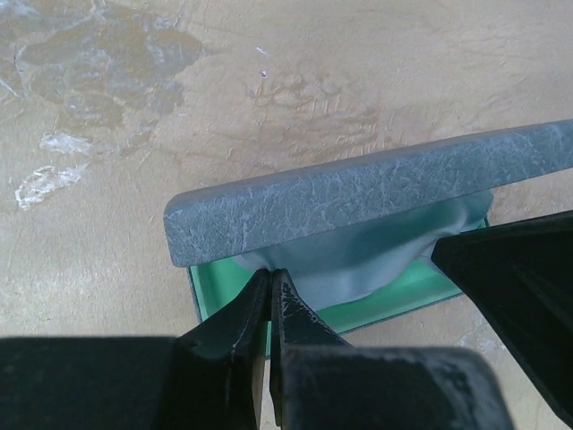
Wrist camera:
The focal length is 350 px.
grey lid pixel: (358, 202)
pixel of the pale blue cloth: (358, 259)
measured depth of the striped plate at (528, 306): Striped plate not found
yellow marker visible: Nope
